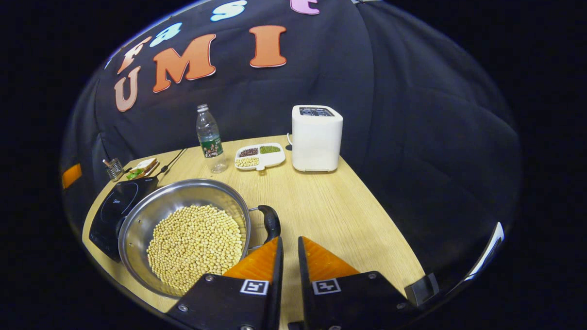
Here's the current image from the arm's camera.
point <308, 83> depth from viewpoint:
61 cm.
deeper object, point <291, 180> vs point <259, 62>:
Point <259, 62>.
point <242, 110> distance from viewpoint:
64 cm.
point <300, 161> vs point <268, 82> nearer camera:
Point <300, 161>.
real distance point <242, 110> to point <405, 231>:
100 cm.
